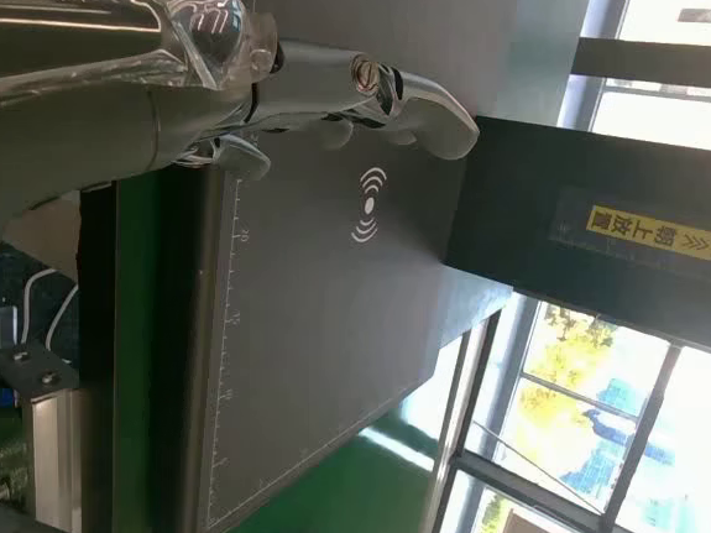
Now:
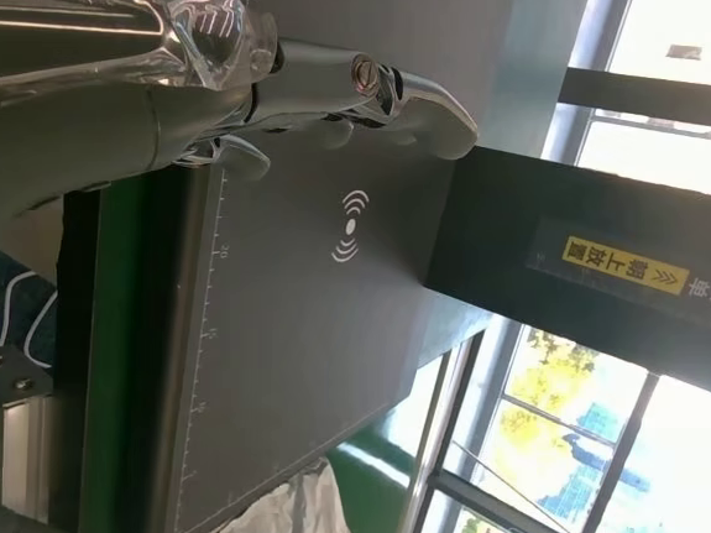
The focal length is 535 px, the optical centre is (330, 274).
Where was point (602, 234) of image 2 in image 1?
[628, 201]
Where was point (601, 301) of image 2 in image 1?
[628, 270]
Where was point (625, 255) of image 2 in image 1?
[652, 222]
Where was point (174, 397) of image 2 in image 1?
[202, 385]
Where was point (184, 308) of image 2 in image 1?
[208, 294]
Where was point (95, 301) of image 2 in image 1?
[118, 290]
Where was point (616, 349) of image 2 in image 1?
[640, 321]
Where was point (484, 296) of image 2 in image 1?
[505, 271]
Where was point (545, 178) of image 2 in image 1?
[567, 146]
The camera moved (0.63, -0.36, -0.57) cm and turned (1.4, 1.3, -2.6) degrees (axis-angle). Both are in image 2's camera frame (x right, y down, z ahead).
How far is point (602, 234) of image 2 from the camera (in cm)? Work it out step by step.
Match in image 1: (628, 201)
Lens distortion: small
Without the rotation = (628, 201) rotated by (-1.4, -1.3, 2.6) degrees = (614, 228)
Shift in x = 614 - 602 = 12 px
Pixels from centre = 614 - 330 = 284 px
Depth = (focal length × move right - pixels from centre × move ahead) / shift = (535 × 0.63 - 284 × (-0.57)) / 12 = (337.05 - (-161.88)) / 12 = 498.93 / 12 = 41.6 cm
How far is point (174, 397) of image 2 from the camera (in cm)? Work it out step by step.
Match in image 1: (202, 385)
Lens distortion: small
Without the rotation = (202, 385) rotated by (-1.4, -1.3, 2.6) degrees = (183, 393)
Shift in x = 183 - 174 = 9 px, too small to triangulate
Depth by eye ≈ 28.5 cm
